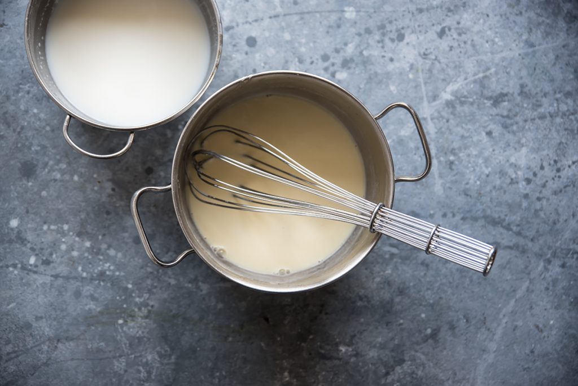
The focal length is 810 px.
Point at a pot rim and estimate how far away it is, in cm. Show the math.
Pixel: (195, 241)
Edge pixels: (175, 149), (380, 235)
Apparent span = sqrt((380 - 175)^2 + (235 - 149)^2) = 222 px
True span ≈ 19.9 cm
Depth = focal length * true span / apparent span = 810 * 19.9 / 222 = 72.6 cm
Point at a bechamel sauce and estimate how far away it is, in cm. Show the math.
Pixel: (281, 230)
Edge pixels: (255, 271), (309, 101)
Apparent span = sqrt((309 - 255)^2 + (271 - 101)^2) = 178 px
True span ≈ 17.3 cm
Depth = focal length * true span / apparent span = 810 * 17.3 / 178 = 78.7 cm
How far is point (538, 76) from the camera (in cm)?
84.7
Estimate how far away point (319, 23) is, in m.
0.825
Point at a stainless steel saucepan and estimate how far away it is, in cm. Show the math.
Pixel: (362, 138)
Edge pixels: (142, 242), (417, 126)
Apparent span = sqrt((417 - 142)^2 + (242 - 126)^2) = 298 px
True span ≈ 27.8 cm
Depth = focal length * true span / apparent span = 810 * 27.8 / 298 = 75.6 cm
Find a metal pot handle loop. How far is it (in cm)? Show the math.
Pixel: (142, 228)
Edge pixels: (138, 189), (167, 267)
Apparent span = sqrt((167 - 138)^2 + (267 - 189)^2) = 83 px
True span ≈ 7.6 cm
Depth = focal length * true span / apparent span = 810 * 7.6 / 83 = 74.2 cm
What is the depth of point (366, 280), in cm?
83.0
